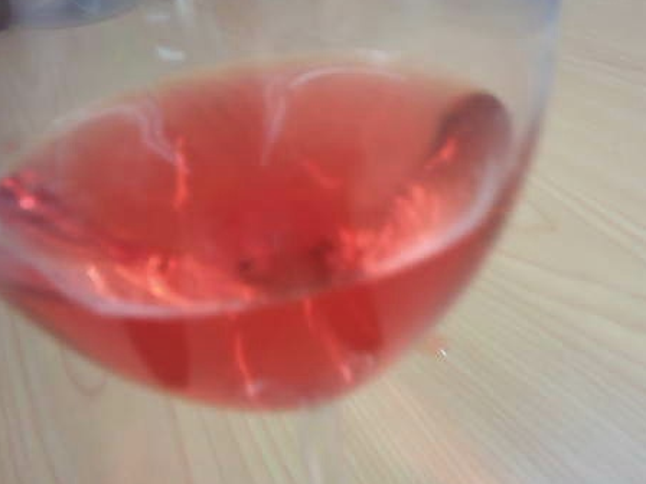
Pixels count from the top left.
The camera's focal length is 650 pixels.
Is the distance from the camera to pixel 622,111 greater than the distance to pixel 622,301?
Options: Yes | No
Yes

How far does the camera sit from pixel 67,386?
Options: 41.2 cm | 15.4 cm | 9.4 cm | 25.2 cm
25.2 cm

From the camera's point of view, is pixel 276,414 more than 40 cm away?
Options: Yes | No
No

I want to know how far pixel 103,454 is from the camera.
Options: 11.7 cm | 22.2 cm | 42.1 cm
22.2 cm

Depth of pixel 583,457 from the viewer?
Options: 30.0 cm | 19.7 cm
19.7 cm

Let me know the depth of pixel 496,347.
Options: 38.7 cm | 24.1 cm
24.1 cm

